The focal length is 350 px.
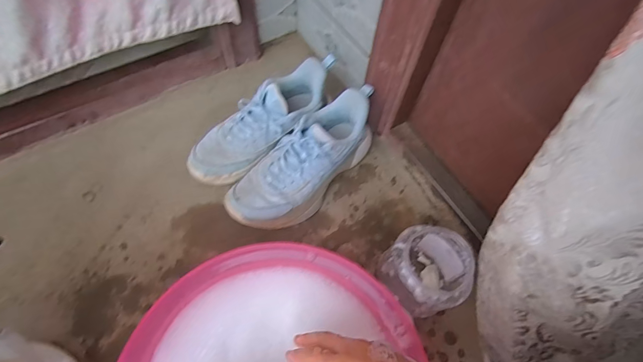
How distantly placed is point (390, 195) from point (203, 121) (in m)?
0.38

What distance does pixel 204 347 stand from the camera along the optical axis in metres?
0.41

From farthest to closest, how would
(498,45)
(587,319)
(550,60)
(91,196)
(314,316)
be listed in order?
(91,196) > (314,316) > (498,45) > (550,60) > (587,319)

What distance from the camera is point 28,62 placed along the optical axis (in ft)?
1.74

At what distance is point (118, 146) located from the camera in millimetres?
623

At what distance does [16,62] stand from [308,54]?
485mm

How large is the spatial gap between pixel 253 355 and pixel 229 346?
31 millimetres

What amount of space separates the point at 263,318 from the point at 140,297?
211mm

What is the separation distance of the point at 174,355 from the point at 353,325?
0.700 ft

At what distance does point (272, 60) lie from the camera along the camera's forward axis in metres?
0.72

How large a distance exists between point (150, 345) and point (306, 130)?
354 millimetres

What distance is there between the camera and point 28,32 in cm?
50.3

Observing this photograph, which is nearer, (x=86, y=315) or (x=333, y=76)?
(x=86, y=315)

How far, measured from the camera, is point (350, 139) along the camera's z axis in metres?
0.56

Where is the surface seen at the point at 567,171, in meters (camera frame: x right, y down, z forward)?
(0.181, -0.007, 0.255)

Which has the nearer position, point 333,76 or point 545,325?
point 545,325

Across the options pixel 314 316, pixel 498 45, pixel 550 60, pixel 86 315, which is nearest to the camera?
pixel 550 60

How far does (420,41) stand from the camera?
44.6 cm

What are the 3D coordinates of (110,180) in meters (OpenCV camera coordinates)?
(-0.368, -0.001, 0.605)

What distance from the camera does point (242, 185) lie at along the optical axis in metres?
0.55

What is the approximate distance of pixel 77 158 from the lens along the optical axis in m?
0.60

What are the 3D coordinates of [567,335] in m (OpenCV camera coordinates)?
(0.252, 0.158, 0.355)

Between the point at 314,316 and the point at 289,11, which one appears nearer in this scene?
the point at 314,316
